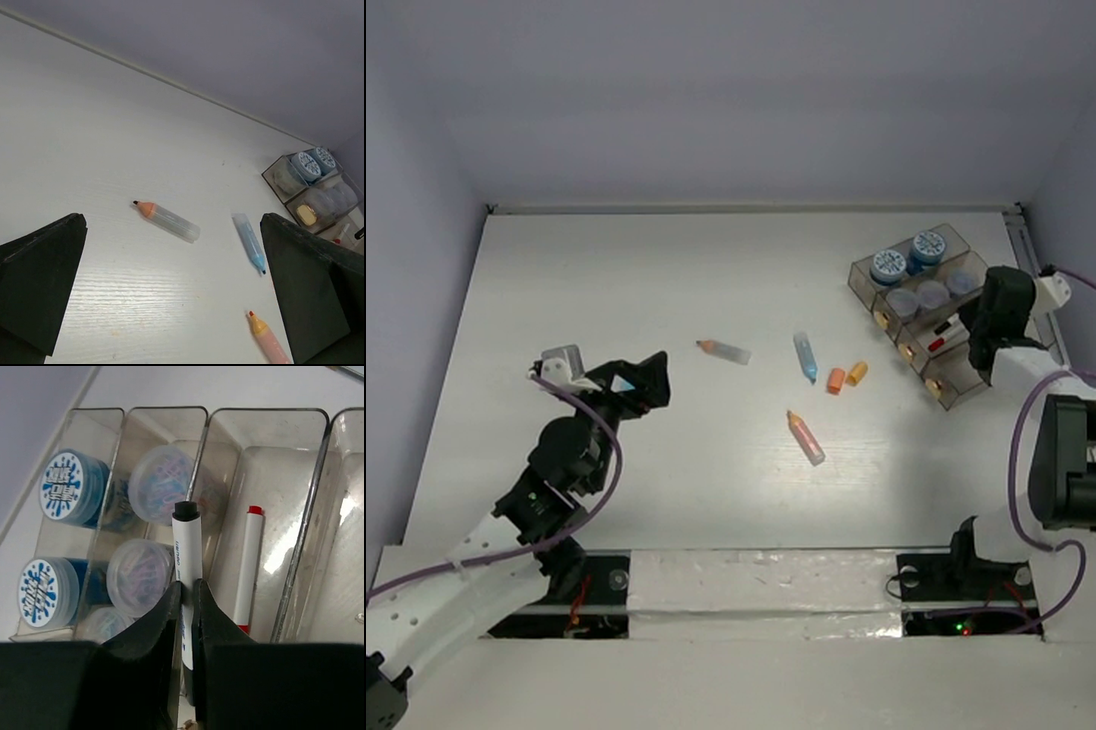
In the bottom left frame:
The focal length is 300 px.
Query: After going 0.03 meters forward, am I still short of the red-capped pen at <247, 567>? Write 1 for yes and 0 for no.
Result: 1
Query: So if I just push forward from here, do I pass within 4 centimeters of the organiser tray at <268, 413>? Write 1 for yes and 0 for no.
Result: 0
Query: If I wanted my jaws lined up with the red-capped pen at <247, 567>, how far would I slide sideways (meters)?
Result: 0.042 meters right.
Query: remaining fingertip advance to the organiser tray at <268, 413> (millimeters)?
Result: About 101 millimeters.
